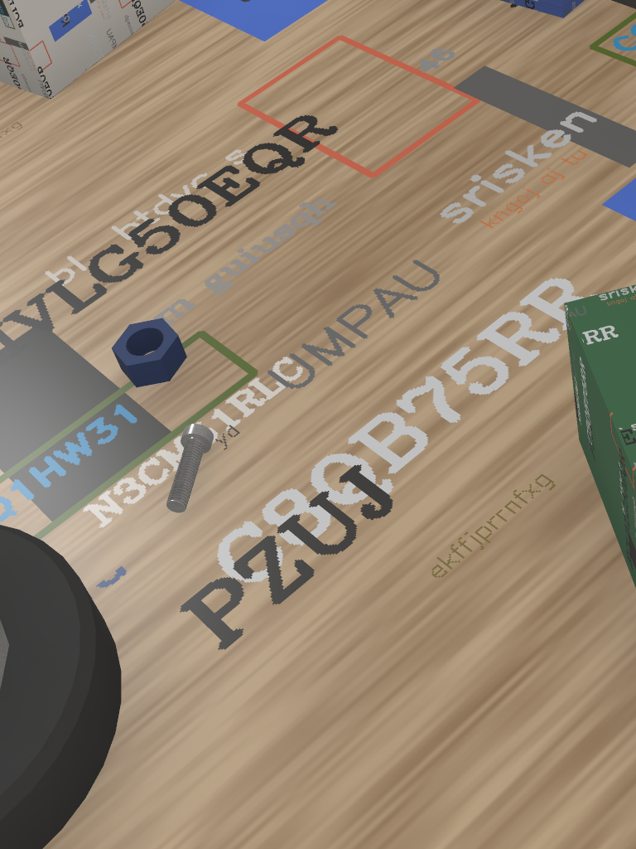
> i wonder if the nut at (145, 343) is wider than 6 cm
No
> Let me know the depth of the bolt at (189, 464). Tell me briefly.
Somewhere near 52.0 cm.
